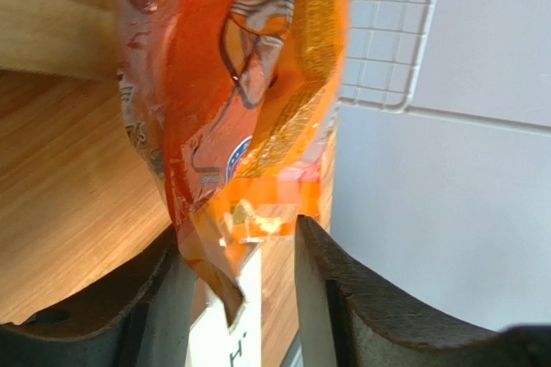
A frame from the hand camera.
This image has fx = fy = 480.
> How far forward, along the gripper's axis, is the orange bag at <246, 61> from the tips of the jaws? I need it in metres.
~0.016 meters
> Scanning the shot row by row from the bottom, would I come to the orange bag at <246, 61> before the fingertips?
no
